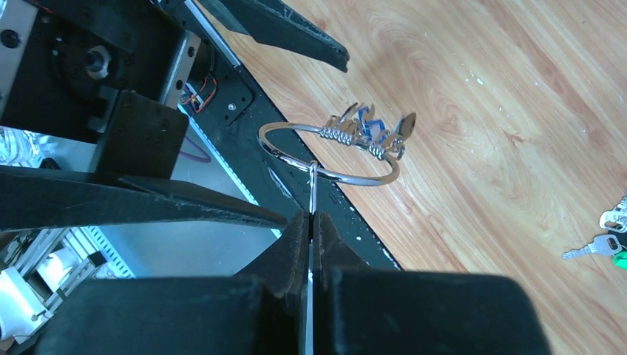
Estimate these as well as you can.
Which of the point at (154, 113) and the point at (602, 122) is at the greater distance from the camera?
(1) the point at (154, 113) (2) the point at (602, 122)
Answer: (2)
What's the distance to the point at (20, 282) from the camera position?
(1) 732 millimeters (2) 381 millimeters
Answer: (1)
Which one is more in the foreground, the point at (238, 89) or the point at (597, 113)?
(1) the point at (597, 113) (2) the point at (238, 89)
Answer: (1)
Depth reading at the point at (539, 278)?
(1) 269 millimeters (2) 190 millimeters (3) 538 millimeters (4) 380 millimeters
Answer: (4)
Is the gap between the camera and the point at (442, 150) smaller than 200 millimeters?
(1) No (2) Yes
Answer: (1)
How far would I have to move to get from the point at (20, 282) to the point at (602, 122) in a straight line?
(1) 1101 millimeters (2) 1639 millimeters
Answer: (1)
